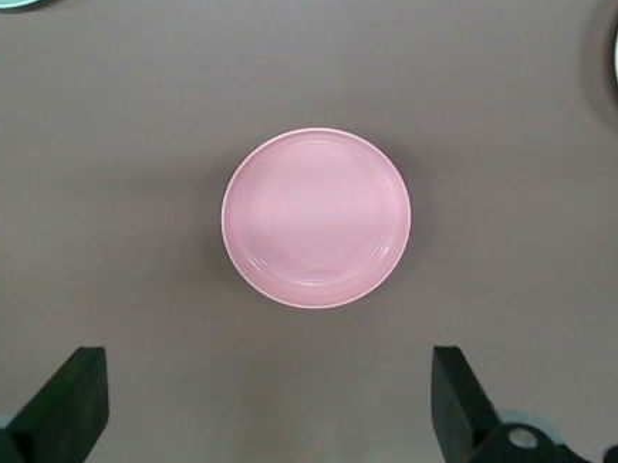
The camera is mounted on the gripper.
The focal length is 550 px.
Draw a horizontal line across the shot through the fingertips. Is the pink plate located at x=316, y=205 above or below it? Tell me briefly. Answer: In the shot, the pink plate located at x=316, y=205 is above the fingertips.
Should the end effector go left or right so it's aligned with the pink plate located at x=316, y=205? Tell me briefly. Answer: Going by the photo, right.
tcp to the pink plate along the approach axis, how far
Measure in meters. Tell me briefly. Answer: Something like 0.428 m.
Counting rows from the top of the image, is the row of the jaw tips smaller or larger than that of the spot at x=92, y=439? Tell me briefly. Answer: The row number is smaller for the jaw tips.
